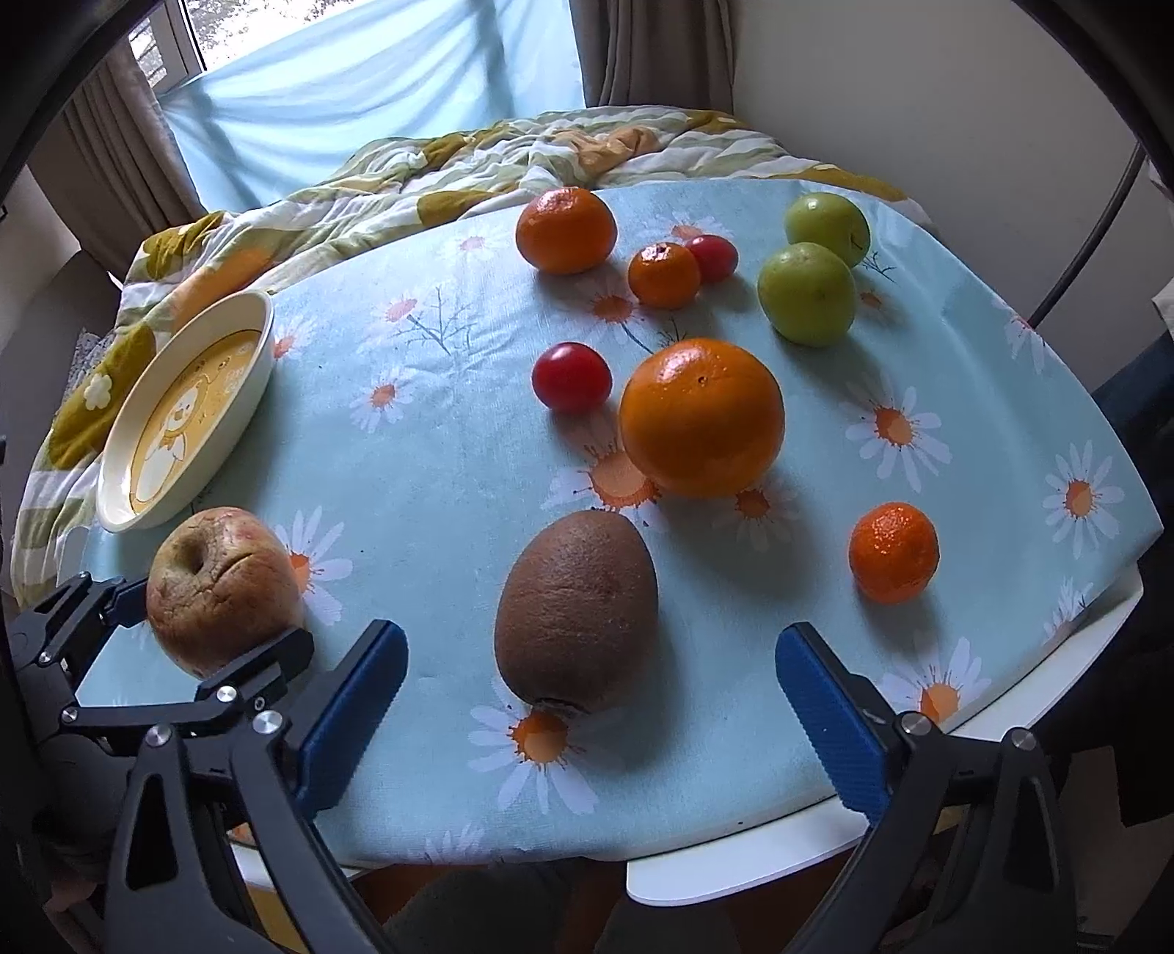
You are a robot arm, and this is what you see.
Input: Am I right that the kiwi is wider than 0.03 m?
Output: yes
